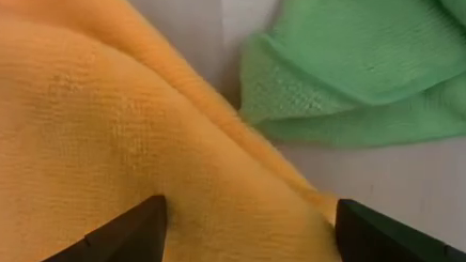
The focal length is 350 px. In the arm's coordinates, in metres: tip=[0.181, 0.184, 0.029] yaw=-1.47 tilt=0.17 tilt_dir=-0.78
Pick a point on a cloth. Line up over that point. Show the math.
Cloth: pixel (52, 120)
Spot straight below the gripper: (255, 209)
Gap right in the image ≈ -0.063 m
Gap up in the image ≈ 0.026 m
Image right, in the arm's axes = (cos(yaw), sin(yaw)) = (cos(-1.47), sin(-1.47)) = (0.101, -0.995)
Image up, in the arm's axes = (-sin(yaw), cos(yaw)) = (0.995, 0.101)
Move = gap right * image right + gap up * image up = -0.063 * (0.101, -0.995) + 0.026 * (0.995, 0.101) = (0.020, 0.065) m
Target = tip + move = (0.181, 0.184) + (0.020, 0.065) = (0.201, 0.249) m
Length of the move = sqrt(0.020^2 + 0.065^2) = 0.068 m
Lined up before the move (within 0.02 m)? 0.068 >= 0.02, so no
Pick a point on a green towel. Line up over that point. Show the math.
Green towel: pixel (406, 56)
Spot straight below the gripper: (255, 209)
Gap right in the image ≈ 0.051 m
Gap up in the image ≈ 0.047 m
Image right, in the arm's axes = (cos(yaw), sin(yaw)) = (cos(-1.47), sin(-1.47)) = (0.101, -0.995)
Image up, in the arm's axes = (-sin(yaw), cos(yaw)) = (0.995, 0.101)
Move = gap right * image right + gap up * image up = 0.051 * (0.101, -0.995) + 0.047 * (0.995, 0.101) = (0.052, -0.046) m
Target = tip + move = (0.181, 0.184) + (0.052, -0.046) = (0.233, 0.138) m
Length of the move = sqrt(0.052^2 + (-0.046)^2) = 0.069 m
Lined up before the move (within 0.02 m)? 0.069 >= 0.02, so no
